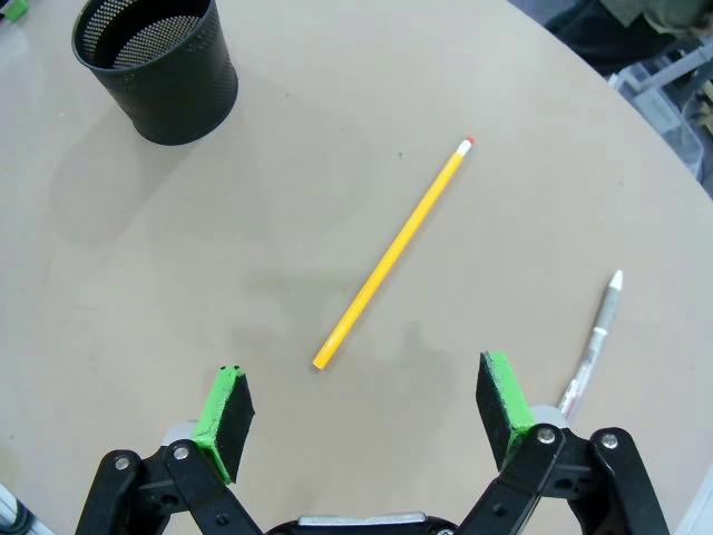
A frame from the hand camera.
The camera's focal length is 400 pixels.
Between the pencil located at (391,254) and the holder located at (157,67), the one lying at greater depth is the pencil.
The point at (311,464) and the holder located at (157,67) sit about 240 mm from each other.
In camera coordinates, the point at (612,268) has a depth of 278 mm.
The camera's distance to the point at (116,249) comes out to 229 mm.
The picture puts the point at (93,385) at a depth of 218 mm.
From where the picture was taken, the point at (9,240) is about 215 mm away.
